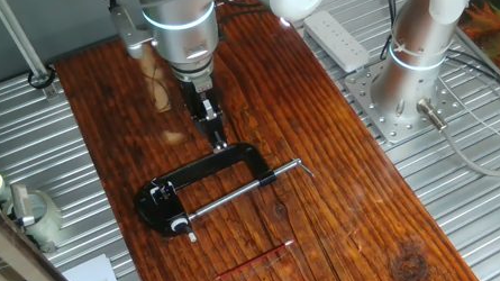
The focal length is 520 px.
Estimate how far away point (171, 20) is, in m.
0.698
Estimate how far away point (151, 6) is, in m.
0.683
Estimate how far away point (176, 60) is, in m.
0.765
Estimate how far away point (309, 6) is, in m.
0.685
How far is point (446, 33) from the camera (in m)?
1.033
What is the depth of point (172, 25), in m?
0.705
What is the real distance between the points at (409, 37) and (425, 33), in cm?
3.7
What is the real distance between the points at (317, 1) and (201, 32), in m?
0.170
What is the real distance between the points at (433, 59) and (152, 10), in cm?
62.5
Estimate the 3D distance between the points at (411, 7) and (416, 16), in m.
0.019
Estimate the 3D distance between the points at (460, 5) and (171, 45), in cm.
55.9
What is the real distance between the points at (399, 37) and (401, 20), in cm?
3.8
